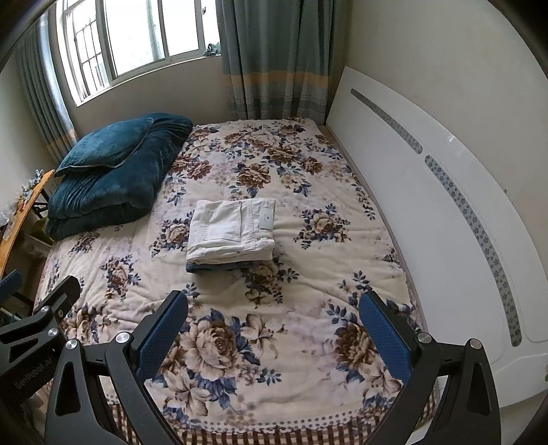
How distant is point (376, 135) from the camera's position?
0.830m

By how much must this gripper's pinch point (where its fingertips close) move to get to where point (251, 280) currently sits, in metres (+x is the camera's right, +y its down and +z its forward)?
(-0.067, 0.114, 0.496)

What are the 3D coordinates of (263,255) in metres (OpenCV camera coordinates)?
(-0.026, 0.067, 0.567)

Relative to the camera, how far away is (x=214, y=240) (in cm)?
55.9

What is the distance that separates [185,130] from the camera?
1081 mm

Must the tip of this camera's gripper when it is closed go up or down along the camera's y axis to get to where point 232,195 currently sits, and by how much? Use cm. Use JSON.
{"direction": "up", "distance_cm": 17.7}

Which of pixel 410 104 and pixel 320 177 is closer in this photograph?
pixel 410 104

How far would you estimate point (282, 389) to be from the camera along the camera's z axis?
0.434m

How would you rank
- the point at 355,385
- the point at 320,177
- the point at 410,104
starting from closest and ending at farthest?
the point at 355,385, the point at 410,104, the point at 320,177

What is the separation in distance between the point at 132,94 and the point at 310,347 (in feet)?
5.969

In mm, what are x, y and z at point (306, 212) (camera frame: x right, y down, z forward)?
(125, -70, 789)

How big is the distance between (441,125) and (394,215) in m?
0.412

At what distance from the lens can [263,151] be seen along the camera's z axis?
3.321 ft

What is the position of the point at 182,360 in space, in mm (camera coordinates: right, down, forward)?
(-251, 357, 464)

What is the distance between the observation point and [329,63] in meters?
1.017

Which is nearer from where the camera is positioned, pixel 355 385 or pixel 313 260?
pixel 355 385

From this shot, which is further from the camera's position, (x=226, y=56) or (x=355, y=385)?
(x=226, y=56)

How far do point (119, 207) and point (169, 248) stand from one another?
1.047 ft

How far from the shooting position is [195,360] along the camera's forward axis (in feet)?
1.547

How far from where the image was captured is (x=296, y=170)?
0.932 m

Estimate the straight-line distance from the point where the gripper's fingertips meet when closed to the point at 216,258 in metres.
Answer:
0.459

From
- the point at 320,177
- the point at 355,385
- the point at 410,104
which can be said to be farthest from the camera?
the point at 320,177

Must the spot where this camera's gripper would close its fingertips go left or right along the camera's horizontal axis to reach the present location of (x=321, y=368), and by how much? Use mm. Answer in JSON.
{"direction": "right", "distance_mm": 127}

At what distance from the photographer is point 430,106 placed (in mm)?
508

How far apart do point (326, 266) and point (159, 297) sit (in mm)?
546

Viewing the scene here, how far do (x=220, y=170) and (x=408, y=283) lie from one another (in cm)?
91.2

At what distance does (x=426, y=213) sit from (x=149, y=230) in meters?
1.027
